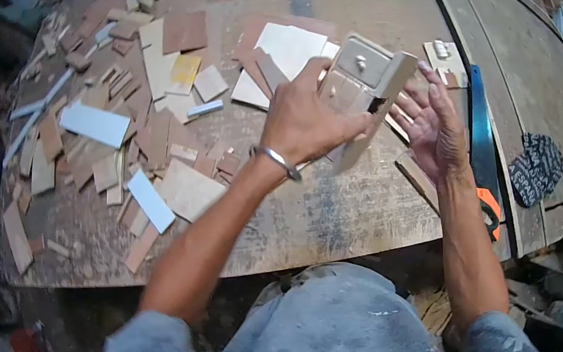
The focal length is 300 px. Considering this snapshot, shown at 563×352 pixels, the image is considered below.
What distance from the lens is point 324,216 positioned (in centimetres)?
72.5

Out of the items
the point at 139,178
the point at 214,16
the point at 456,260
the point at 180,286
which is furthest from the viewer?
the point at 214,16

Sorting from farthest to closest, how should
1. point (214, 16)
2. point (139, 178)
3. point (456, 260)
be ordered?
point (214, 16) → point (139, 178) → point (456, 260)

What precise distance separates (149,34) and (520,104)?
1275 mm

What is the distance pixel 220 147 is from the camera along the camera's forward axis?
2.512 ft

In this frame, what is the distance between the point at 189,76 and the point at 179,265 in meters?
0.650

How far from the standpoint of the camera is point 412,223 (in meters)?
0.710

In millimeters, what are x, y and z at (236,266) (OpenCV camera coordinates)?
(-112, 214, 698)

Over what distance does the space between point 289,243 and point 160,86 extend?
0.567 metres

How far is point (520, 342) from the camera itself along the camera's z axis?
214 millimetres

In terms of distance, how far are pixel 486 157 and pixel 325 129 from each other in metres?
0.679

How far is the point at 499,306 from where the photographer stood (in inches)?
11.76

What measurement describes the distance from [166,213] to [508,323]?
0.717 meters

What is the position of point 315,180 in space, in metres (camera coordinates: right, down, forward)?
(0.084, 0.011, 0.740)

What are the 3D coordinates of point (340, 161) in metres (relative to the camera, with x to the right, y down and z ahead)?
(0.072, -0.018, 0.362)

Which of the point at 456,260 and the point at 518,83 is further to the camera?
the point at 518,83

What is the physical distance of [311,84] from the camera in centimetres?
30.6

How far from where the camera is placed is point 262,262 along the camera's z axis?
698 millimetres

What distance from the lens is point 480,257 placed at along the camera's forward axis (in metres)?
0.326

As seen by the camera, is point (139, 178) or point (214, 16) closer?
point (139, 178)

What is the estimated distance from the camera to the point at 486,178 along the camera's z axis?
71.2cm

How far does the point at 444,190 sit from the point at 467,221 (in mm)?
55
